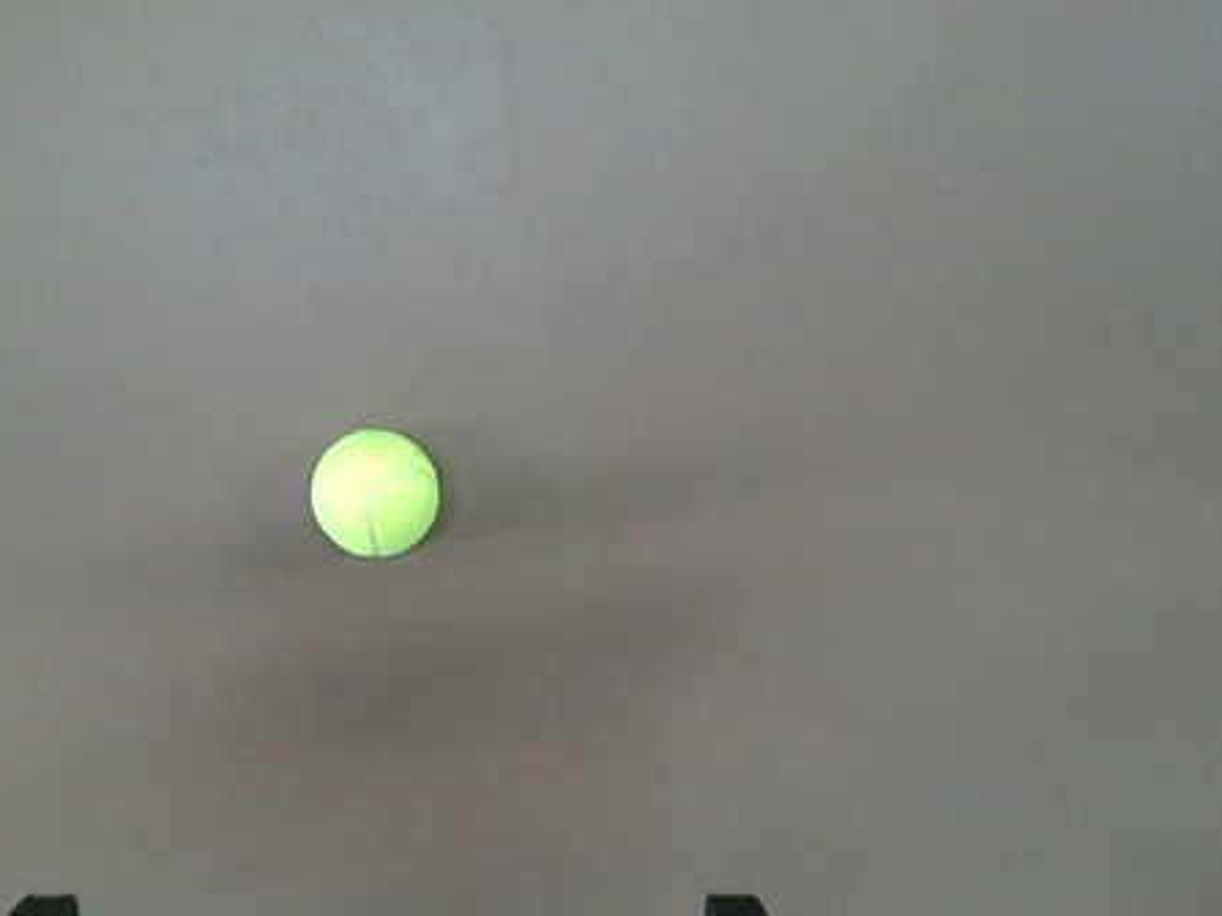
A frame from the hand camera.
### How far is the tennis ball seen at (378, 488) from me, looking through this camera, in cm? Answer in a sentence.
Along the camera's viewing axis, the tennis ball seen at (378, 488) is 52.8 cm out.

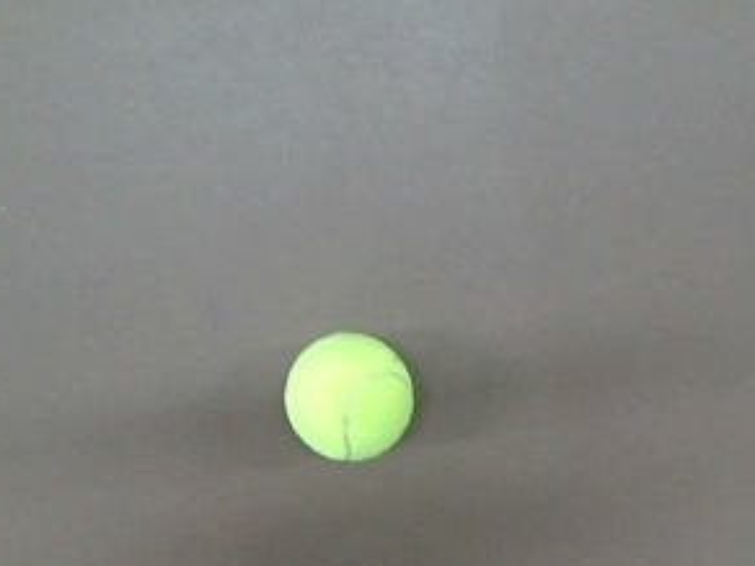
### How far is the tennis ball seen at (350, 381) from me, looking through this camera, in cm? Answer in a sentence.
Along the camera's viewing axis, the tennis ball seen at (350, 381) is 49.7 cm out.

